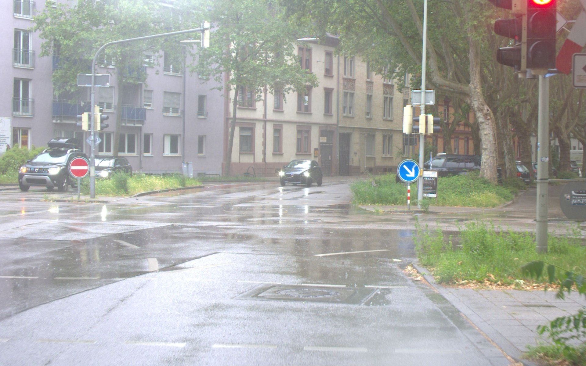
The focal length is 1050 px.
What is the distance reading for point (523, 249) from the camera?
1429 centimetres

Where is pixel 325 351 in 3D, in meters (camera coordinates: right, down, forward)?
(0.27, 1.30, 7.96)

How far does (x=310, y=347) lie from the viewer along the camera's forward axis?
8.24m

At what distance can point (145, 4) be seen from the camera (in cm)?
5431

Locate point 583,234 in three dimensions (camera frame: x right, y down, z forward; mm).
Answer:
(4071, 766, 14575)

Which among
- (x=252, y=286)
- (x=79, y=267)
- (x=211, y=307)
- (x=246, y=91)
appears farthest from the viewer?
(x=246, y=91)

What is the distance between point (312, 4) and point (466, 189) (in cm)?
1123

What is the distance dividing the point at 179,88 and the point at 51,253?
38.8 m

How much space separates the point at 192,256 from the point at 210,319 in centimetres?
554

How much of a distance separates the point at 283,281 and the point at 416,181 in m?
18.5

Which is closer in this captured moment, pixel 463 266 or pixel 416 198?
pixel 463 266

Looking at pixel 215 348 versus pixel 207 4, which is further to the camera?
pixel 207 4

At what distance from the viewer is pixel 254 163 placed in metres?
77.8

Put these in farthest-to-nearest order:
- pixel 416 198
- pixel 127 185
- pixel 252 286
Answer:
pixel 127 185 → pixel 416 198 → pixel 252 286

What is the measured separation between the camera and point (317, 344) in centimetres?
828

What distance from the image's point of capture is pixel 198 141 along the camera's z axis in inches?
2848

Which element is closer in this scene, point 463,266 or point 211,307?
point 211,307

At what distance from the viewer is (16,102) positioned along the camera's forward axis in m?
58.1

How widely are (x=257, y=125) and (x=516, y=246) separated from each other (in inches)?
2536

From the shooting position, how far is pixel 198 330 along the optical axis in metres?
8.82

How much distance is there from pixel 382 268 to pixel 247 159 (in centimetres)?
4748

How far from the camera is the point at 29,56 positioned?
5926 centimetres

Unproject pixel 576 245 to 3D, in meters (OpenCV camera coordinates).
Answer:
(3.85, 0.88, 14.09)
